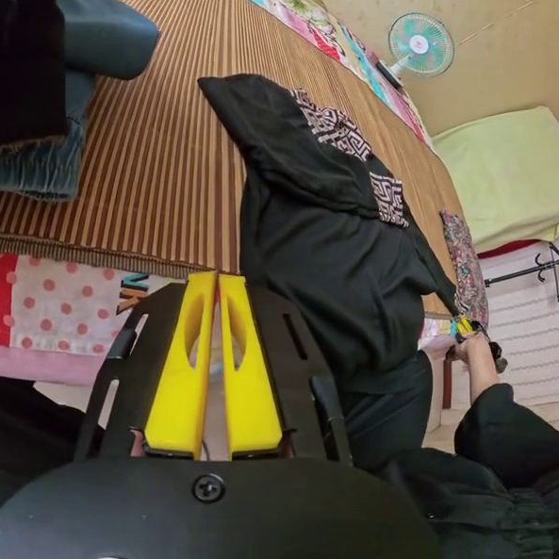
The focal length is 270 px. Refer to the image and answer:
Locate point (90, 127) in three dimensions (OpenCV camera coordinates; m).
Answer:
(-0.174, -0.150, 0.187)

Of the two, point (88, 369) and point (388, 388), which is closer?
point (88, 369)

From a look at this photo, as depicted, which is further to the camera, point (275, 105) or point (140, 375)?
point (275, 105)

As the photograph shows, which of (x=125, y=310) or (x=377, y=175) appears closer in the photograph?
(x=125, y=310)

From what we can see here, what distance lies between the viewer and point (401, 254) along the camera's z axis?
47.1 cm

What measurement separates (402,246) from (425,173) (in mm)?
702

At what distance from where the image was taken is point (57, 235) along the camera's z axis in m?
0.156

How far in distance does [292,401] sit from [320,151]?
41.1cm

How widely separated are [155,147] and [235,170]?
0.099 meters

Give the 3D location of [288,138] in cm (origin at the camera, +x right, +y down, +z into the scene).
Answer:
(2.1, -20.7, 36.5)

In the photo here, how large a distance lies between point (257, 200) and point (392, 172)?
573mm

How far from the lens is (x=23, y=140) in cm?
7.8

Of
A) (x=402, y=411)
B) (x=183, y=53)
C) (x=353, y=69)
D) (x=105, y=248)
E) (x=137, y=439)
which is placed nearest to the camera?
(x=137, y=439)

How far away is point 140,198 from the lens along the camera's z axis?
0.209 m

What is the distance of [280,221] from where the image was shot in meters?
0.319

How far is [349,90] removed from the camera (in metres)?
0.709

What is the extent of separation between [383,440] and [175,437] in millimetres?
508

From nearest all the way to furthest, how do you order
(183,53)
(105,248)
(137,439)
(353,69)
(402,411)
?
(137,439) < (105,248) < (183,53) < (402,411) < (353,69)

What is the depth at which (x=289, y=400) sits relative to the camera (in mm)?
73

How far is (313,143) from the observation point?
39.8cm

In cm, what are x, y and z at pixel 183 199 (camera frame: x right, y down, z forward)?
(-9.1, -7.8, 23.9)

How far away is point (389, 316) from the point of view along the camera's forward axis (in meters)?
0.416

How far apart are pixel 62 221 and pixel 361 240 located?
1.250ft
